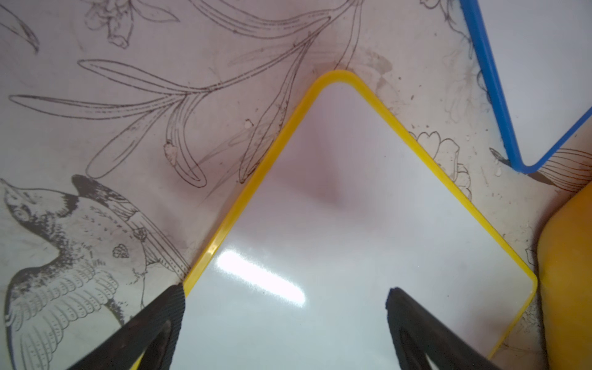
- Must the jaws be moved left so they line up with the board @ (350, 220)?
- nope
- Looking at the image, is the blue-edged whiteboard @ (531, 36) situated on the gripper's left or right? Use a full sentence.
- In the photo, the blue-edged whiteboard @ (531, 36) is found to the right of the gripper.
- If the hand keeps moving straight where it points, how far until the fingertips are level with the blue-edged whiteboard @ (531, 36)? Use a full sentence.
- To be level with the blue-edged whiteboard @ (531, 36), the gripper must still advance 113 mm.
- Ignoring left-right and up-down, how far ahead of the fingers along the gripper's pointing direction is the board @ (350, 220)? Use a full sentence.
- The axial distance from the jaws to the board @ (350, 220) is 50 mm.
